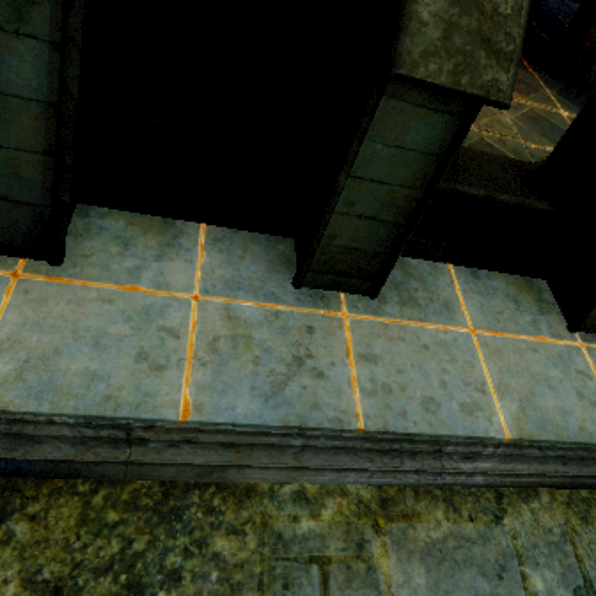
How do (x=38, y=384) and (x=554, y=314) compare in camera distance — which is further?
(x=554, y=314)

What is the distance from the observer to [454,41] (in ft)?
9.37

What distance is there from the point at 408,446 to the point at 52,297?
252 centimetres

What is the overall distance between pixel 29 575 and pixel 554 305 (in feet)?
14.4

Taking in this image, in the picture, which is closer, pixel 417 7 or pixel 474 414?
pixel 417 7

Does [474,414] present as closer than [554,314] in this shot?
Yes

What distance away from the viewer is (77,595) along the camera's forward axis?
317cm

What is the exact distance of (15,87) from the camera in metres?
3.16

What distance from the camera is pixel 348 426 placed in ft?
12.5

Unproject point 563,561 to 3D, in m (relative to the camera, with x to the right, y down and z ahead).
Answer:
(1.80, 1.73, 3.92)

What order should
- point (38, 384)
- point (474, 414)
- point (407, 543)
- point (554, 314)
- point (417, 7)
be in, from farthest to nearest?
point (554, 314) > point (474, 414) > point (407, 543) > point (38, 384) > point (417, 7)

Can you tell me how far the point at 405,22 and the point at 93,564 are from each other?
324 centimetres

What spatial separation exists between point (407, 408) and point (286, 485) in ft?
3.06

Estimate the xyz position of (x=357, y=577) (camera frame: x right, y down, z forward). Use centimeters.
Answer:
(38, 158, 356)

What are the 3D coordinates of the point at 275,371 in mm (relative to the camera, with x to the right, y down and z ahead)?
(-118, 458, 3921)

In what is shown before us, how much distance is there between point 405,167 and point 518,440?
213 centimetres

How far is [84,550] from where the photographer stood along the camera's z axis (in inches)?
130

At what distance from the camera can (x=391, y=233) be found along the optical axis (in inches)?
160

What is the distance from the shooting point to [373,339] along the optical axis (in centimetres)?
432

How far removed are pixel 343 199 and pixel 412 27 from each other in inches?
51.1

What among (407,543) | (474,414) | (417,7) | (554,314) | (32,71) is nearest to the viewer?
(417,7)

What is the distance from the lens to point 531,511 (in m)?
4.09

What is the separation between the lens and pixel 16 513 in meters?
3.32
